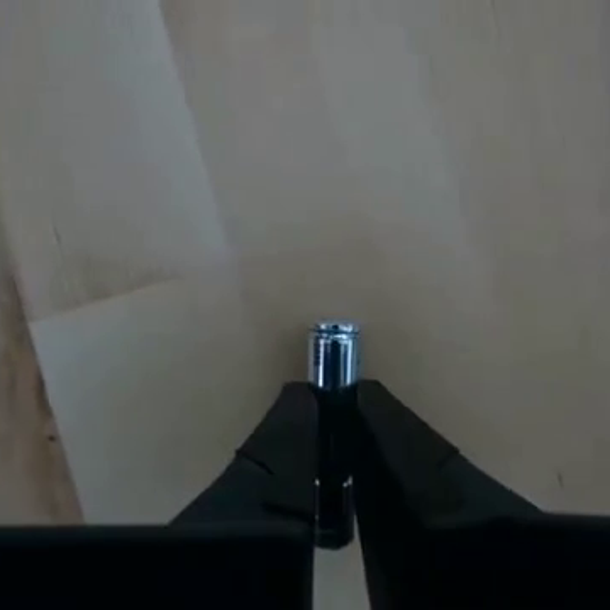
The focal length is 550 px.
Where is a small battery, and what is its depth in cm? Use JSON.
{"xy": [332, 358], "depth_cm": 10.2}
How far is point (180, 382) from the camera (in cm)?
11.3
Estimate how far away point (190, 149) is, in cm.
11.0
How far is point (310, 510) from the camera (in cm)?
6.1
